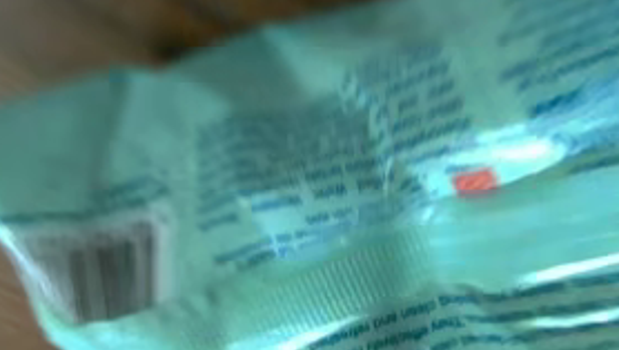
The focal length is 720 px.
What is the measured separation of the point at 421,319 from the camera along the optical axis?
116 millimetres

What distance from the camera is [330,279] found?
11.4 cm

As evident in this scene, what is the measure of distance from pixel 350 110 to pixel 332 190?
0.041ft

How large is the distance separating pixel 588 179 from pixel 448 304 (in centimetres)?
2.9

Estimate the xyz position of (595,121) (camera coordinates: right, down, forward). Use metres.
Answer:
(0.041, -0.008, 0.103)

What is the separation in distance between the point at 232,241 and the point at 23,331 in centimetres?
7.5

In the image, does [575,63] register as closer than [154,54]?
Yes

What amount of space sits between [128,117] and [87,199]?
0.047ft

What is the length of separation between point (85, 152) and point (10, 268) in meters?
0.053

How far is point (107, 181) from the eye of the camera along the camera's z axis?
11.3cm

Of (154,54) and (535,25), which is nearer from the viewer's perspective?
(535,25)

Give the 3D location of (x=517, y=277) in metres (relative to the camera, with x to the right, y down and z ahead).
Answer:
(0.033, 0.016, 0.114)

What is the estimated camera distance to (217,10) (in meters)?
0.115

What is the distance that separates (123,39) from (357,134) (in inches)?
1.72

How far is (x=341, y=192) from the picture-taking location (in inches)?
4.34

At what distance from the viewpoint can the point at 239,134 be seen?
11.2 centimetres

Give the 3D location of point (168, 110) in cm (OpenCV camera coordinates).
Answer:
(-2.2, -1.0, 11.5)

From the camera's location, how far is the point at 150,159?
0.114 m

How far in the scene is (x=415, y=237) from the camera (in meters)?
0.113

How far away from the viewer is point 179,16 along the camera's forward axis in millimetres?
117
